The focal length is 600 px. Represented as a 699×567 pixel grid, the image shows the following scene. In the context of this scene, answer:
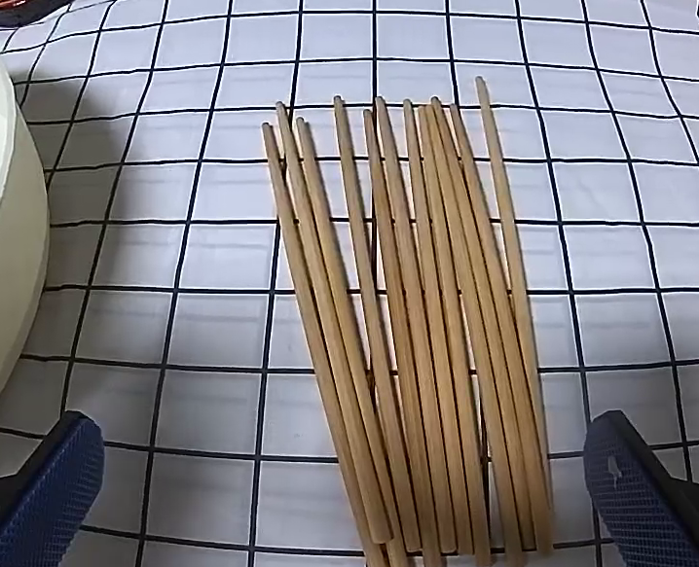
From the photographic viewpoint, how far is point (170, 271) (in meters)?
0.285

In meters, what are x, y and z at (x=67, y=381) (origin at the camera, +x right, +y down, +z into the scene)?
(-0.132, 0.047, 0.257)

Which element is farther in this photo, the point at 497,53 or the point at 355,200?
the point at 497,53

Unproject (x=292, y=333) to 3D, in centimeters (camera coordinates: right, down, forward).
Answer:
(-2.6, 2.2, 26.8)

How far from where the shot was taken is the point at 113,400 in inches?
10.00

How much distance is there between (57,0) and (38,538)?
0.445 meters

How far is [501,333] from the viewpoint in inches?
10.19

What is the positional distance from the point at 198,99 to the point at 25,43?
17.2 centimetres

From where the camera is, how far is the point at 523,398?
9.61 inches

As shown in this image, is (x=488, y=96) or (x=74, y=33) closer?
(x=488, y=96)

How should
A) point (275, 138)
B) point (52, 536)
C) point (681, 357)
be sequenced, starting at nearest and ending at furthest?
point (52, 536)
point (681, 357)
point (275, 138)

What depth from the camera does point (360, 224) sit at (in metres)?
0.287

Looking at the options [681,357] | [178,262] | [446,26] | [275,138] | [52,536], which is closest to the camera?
[52,536]

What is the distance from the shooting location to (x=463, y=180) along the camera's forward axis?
0.297 meters

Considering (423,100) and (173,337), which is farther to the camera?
(423,100)

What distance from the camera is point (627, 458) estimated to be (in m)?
0.092

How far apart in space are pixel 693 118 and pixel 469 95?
143 mm

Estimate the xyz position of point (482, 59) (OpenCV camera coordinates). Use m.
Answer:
(0.082, -0.136, 0.342)

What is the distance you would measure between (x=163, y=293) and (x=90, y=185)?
88 millimetres

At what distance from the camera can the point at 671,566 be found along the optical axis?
0.238 ft

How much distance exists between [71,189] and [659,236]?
0.322m

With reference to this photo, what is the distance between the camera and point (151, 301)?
10.90 inches

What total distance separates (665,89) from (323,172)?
225 millimetres
